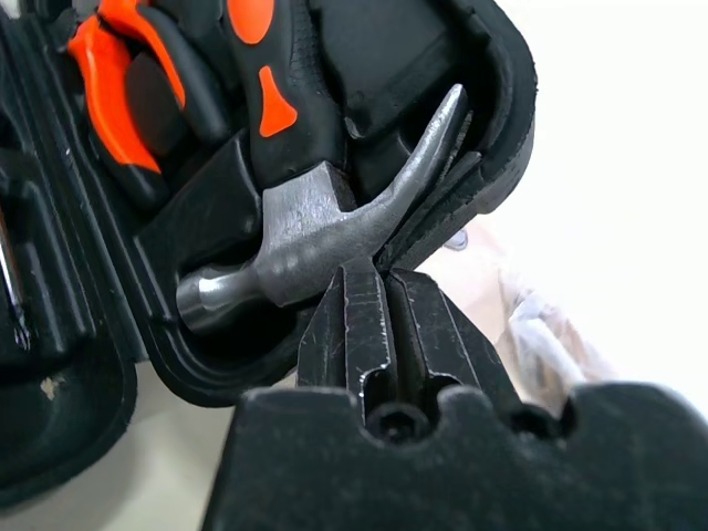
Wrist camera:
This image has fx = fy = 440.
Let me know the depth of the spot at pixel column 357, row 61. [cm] 12.2 cm
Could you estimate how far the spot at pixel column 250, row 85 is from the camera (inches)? 5.3 in
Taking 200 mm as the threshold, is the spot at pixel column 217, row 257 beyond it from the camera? No
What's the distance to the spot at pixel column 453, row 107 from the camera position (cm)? 10.9 cm
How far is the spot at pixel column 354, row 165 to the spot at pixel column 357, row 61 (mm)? 28 mm
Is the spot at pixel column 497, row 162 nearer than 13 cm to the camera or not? Yes
